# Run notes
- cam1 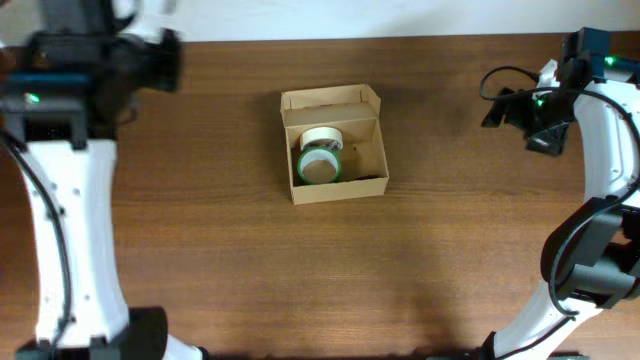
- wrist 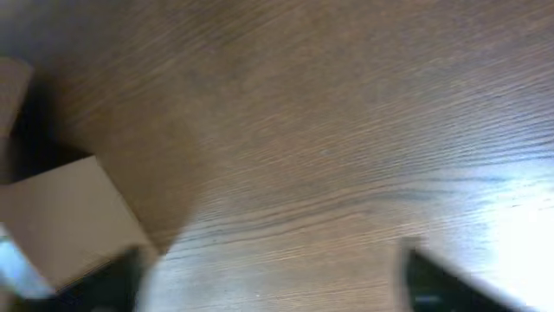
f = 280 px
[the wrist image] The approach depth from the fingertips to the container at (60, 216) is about 12.5 cm.
